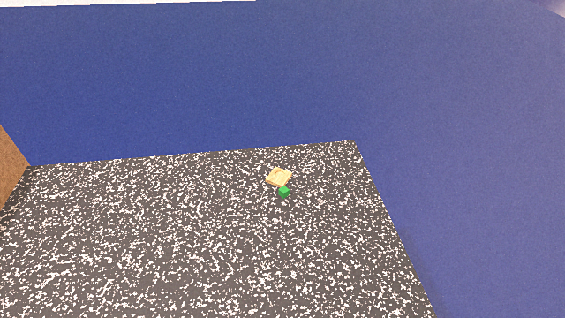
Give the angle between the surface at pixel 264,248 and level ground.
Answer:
0 deg.
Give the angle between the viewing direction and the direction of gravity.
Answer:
46 deg.
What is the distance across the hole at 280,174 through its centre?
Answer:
0.03 m.
